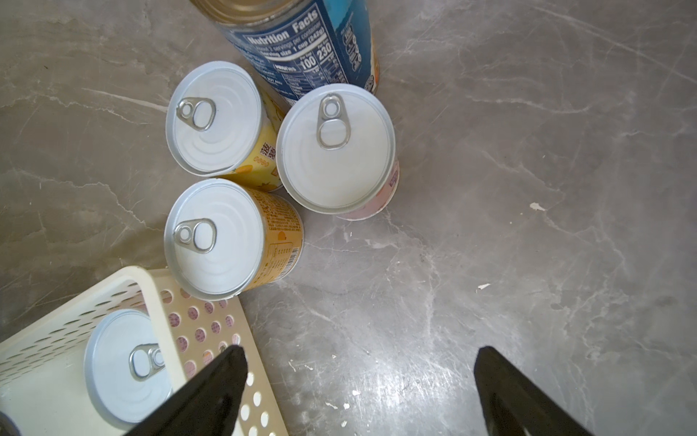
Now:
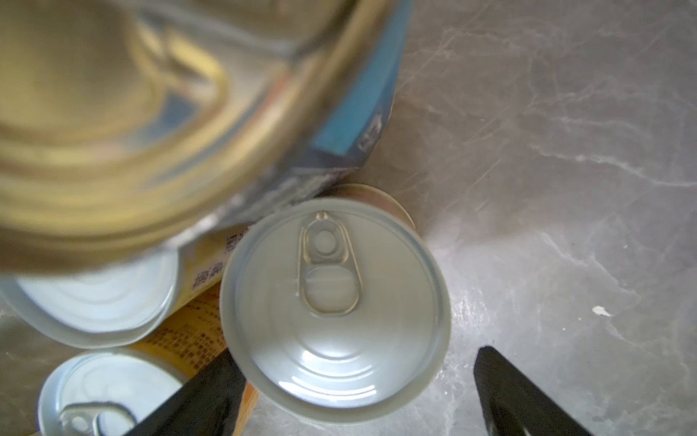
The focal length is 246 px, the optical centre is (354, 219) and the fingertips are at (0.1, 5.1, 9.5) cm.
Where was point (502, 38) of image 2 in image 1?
[441, 41]
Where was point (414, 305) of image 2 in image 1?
[377, 140]
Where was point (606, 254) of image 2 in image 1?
[530, 163]
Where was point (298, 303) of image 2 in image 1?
[315, 143]
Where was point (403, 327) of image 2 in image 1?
[370, 152]
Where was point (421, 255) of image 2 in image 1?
[381, 114]
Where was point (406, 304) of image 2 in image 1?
[373, 139]
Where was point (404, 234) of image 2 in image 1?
[372, 104]
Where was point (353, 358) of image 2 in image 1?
[343, 172]
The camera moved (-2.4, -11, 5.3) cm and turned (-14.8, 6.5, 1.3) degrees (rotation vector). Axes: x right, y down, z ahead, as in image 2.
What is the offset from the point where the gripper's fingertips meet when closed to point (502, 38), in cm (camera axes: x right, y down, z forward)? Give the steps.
Same point in image 1: (441, 41)
Lens distortion: small, but non-square pixels can throw off triangulation
Estimated depth ≈ 11.9 cm
Right of the camera ≈ 7.2 cm
Down from the camera ≈ -8.2 cm
From the fingertips = (right, down, depth) - fingertips = (7.2, -8.2, 11.9) - (0.1, 5.1, 9.5) = (7.1, -13.3, 2.4) cm
Between the fingers? no
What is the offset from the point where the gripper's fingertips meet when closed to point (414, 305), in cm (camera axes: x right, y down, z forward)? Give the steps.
Same point in image 1: (377, 140)
Lens distortion: small
With the camera's turn undone = (377, 140) rotated by (14.8, -6.5, -1.3) degrees = (347, 62)
Parallax in y = 62 - 305 = -243 px
Pixels from centre = 62 - 219 = -157 px
Depth = (focal length · move down - pixels from centre · move ahead) / parallax = (246 · (-11) - (-157) · 5.3) / (-243) = (-2706 - (-832.1)) / (-243) = -1873.9 / (-243) = 7.7 cm
Right of the camera ≈ 1.9 cm
Down from the camera ≈ 2.5 cm
From the fingertips = (right, down, depth) - fingertips = (1.9, 2.5, 7.7) - (0.1, 5.1, 9.5) = (1.8, -2.6, -1.8) cm
Between the fingers? no
